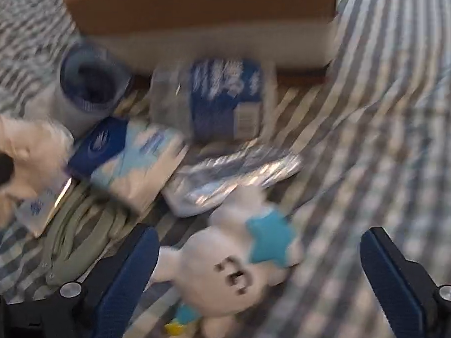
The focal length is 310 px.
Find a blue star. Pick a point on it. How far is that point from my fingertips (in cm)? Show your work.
Where the fingertips would meet: pixel (263, 230), depth ≈ 12.9 cm
Blue star: pixel (270, 230), depth ≈ 13.3 cm
Forward = object depth - fingertip depth = 13.3 - 12.9 = 0.4 cm
Right of the fingertips ≈ 0.3 cm
Down from the fingertips ≈ 0.1 cm
Distance = √(forward² + right² + down²) = √(0.4² + 0.3² + 0.1²) = 0.5 cm
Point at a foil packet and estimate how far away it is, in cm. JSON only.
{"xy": [204, 183], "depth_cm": 17.6}
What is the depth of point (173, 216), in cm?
18.0
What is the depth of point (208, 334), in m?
0.124
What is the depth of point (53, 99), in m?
0.190
